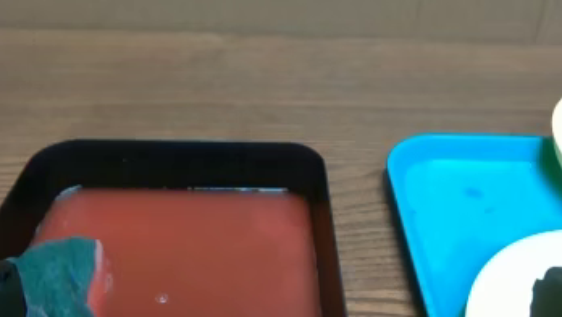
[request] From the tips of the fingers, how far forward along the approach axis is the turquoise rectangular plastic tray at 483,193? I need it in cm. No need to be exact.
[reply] About 24 cm.
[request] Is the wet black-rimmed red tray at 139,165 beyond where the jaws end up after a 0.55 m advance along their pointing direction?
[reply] No.
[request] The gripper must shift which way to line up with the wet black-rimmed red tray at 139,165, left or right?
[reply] Left.
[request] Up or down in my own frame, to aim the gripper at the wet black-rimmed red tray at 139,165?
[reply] Down.
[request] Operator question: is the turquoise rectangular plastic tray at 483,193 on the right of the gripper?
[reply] Yes.
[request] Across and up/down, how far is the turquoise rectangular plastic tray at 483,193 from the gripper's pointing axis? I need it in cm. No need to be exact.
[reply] 14 cm to the right, 15 cm down.
